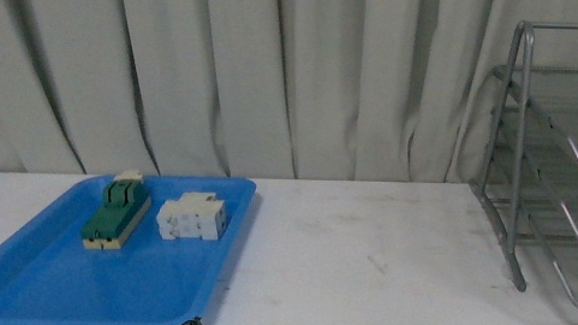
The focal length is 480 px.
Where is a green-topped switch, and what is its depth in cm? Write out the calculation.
Location: (115, 214)
Opposite edges: (100, 205), (136, 225)
Span in the image = √((136 − 100)² + (225 − 205)²) = 41 px
Real span ≈ 5.4 cm
Distance from the camera = focal length × real span ÷ span in the image = 480 × 5.4 ÷ 41 = 63.2 cm
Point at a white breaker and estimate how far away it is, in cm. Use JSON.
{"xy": [191, 217], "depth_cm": 60.0}
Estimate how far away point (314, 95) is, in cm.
68.2
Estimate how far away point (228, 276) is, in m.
0.556
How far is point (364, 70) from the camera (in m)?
0.653
